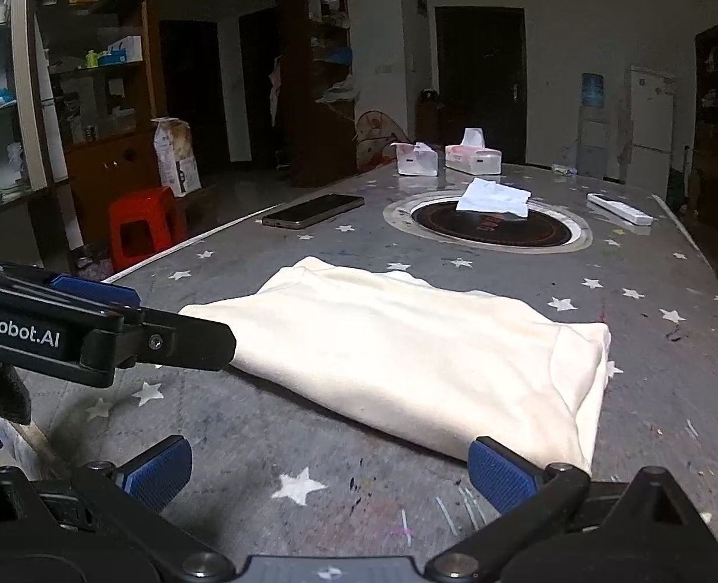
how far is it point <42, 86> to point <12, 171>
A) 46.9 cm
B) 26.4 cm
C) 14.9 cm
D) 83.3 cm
A
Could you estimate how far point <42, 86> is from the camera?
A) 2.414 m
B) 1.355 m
B
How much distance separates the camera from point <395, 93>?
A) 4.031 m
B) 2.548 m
A
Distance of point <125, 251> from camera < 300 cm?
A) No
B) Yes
B
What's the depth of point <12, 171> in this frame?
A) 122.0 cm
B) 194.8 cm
A
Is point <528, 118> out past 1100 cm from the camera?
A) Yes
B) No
B
